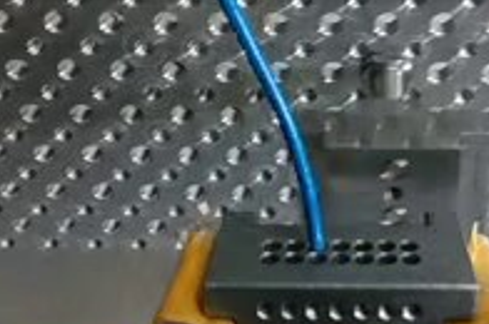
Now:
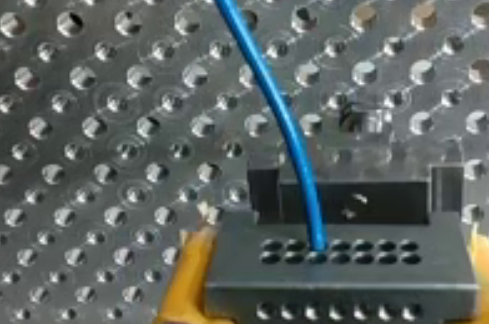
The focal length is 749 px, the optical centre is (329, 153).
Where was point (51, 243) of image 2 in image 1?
[79, 177]
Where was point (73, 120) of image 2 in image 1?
[101, 63]
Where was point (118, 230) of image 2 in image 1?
[144, 167]
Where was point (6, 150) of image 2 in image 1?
[35, 90]
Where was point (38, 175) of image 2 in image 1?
[67, 115]
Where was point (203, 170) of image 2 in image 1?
[226, 113]
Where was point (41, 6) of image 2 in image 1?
out of view
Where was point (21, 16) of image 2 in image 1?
out of view
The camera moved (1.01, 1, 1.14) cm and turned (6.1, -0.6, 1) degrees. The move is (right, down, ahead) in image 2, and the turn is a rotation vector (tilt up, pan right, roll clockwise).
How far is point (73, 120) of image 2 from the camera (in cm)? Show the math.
In image 1: (101, 63)
Lens distortion: small
Without the rotation = (101, 63) rotated by (-6.1, 0.6, -1) degrees = (110, 147)
Shift in x = 110 − 73 = 37 px
Pixels from centre = 110 − 329 = -219 px
Depth = (focal length × move right − pixels from centre × move ahead) ÷ shift = (749 × 1.01 − (-219) × 1.14) ÷ 37 = (756.49 − (-249.66)) ÷ 37 = 1006.15 ÷ 37 = 27.2 cm
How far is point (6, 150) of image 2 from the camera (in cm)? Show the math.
In image 1: (35, 90)
Lens distortion: small
Without the rotation = (35, 90) rotated by (-6.1, 0.6, -1) degrees = (45, 175)
Shift in x = 45 − 6 = 39 px
Pixels from centre = 45 − 329 = -284 px
Depth = (focal length × move right − pixels from centre × move ahead) ÷ shift = (749 × 1.01 − (-284) × 1.14) ÷ 39 = (756.49 − (-323.76)) ÷ 39 = 1080.25 ÷ 39 = 27.7 cm
